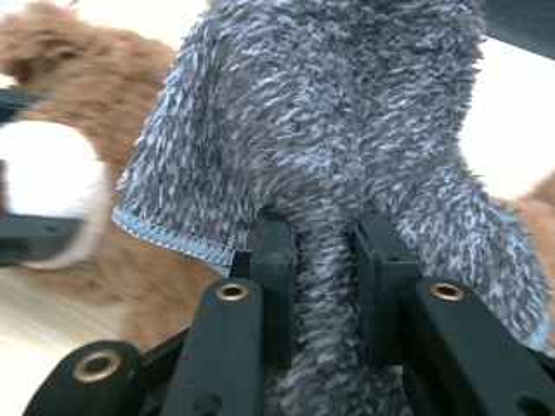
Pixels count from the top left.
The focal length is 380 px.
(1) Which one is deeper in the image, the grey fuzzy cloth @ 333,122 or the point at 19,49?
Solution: The point at 19,49.
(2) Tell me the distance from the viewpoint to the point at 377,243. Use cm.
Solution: 7.9 centimeters.
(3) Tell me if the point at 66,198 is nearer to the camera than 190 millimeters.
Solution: Yes.
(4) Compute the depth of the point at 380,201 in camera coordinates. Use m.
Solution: 0.096 meters.
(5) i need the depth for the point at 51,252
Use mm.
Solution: 143 millimeters.
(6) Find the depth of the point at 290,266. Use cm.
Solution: 7.6 centimeters.
